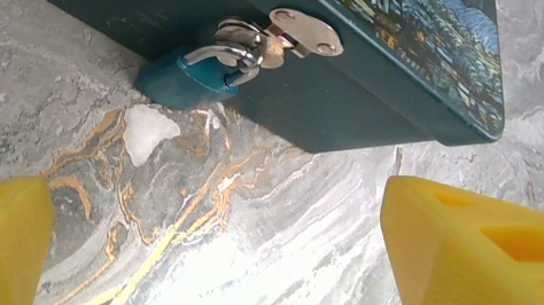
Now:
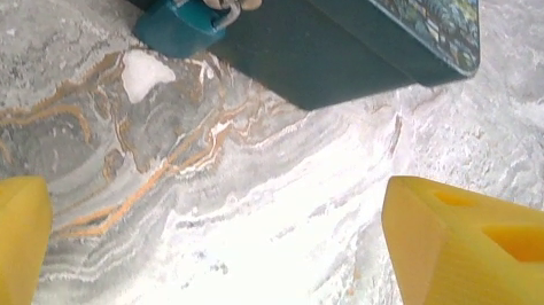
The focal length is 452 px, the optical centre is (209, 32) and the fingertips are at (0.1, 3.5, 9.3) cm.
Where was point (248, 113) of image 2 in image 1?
[254, 163]
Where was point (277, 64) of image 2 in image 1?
[287, 113]
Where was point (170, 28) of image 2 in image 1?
[177, 83]
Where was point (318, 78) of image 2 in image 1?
[331, 129]
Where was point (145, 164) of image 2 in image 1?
[150, 234]
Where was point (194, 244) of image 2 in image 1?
out of view
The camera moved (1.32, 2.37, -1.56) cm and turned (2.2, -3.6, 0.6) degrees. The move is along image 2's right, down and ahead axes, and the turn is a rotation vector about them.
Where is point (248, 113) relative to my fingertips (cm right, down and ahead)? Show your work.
In image 1: (254, 163)
Lens distortion: small
Without the rotation = (254, 163) rotated by (-2.2, 3.6, -0.6) degrees = (285, 183)
Parallax in y = 183 - 113 = 70 px
Pixels from centre = 183 - 32 = 151 px
Depth = (focal length * move down - pixels from centre * move ahead) / parallax = (452 * 2.37 - 151 * (-1.56)) / 70 = (1071.24 - (-235.56)) / 70 = 1306.8 / 70 = 18.7 cm
Right of the camera = (x - centre x) * depth / focal length = (248 - 209) * 18.7 / 452 = 1.6 cm
Down from the camera = (y - centre y) * depth / focal length = (113 - 32) * 18.7 / 452 = 3.4 cm
From the fingertips = (right, down, depth) - fingertips = (1.6, 3.4, 18.7) - (0.1, 3.5, 9.3) = (1.5, -0.1, 9.4) cm
Between the fingers? no
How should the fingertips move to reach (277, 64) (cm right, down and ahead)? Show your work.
In image 1: (287, 113)
Lens distortion: small
Without the rotation = (287, 113) rotated by (-2.2, 3.6, -0.6) degrees = (318, 131)
Parallax in y = 131 - 64 = 67 px
Pixels from centre = 131 - 32 = 99 px
Depth = (focal length * move down - pixels from centre * move ahead) / parallax = (452 * 2.37 - 99 * (-1.56)) / 67 = (1071.24 - (-154.44)) / 67 = 1225.68 / 67 = 18.3 cm
Right of the camera = (x - centre x) * depth / focal length = (277 - 209) * 18.3 / 452 = 2.8 cm
Down from the camera = (y - centre y) * depth / focal length = (64 - 32) * 18.3 / 452 = 1.3 cm
From the fingertips = (right, down, depth) - fingertips = (2.8, 1.3, 18.3) - (0.1, 3.5, 9.3) = (2.7, -2.2, 9.0) cm
Between the fingers? no
